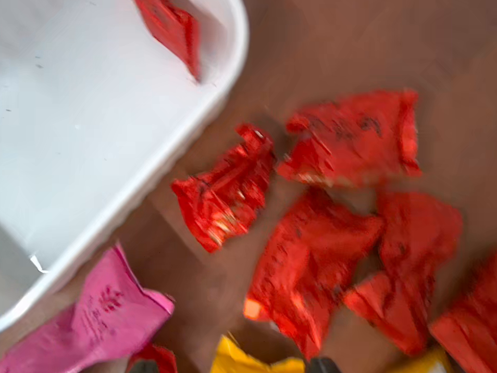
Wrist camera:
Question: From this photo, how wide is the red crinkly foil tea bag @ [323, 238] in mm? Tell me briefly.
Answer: 58 mm wide.

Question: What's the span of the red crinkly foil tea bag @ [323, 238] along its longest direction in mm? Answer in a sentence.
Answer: It's about 83 mm long.

